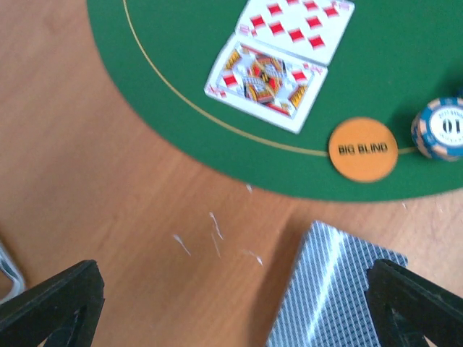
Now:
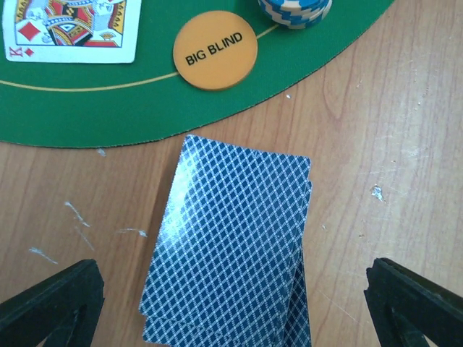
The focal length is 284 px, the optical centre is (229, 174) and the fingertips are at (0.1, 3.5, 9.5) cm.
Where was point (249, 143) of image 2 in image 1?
[361, 228]
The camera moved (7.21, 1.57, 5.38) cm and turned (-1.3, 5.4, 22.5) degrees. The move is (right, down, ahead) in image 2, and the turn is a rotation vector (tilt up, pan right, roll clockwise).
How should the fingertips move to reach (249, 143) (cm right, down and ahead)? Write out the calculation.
In image 1: (361, 228)
Lens distortion: small
Corrected for the turn = (361, 228) rotated by (1.3, -5.4, -22.5) degrees = (339, 172)
Disparity in x = 339 - 249 = 90 px
Pixels from centre = 339 - 229 = 110 px
Depth = (focal length * move right - pixels from centre * move ahead) / disparity = (284 * 7.21 - 110 * 5.38) / 90 = (2047.64 - 591.8) / 90 = 1455.84 / 90 = 16.2 cm
Right of the camera = (x - centre x) * depth / focal length = (249 - 229) * 16.2 / 284 = 1.1 cm
Down from the camera = (y - centre y) * depth / focal length = (143 - 174) * 16.2 / 284 = -1.8 cm
Offset = (right, down, depth) - fingertips = (1.1, -1.8, 16.2) - (0.1, 3.5, 9.5) = (1.0, -5.3, 6.7) cm
Would the fingertips close on that exact spot? no
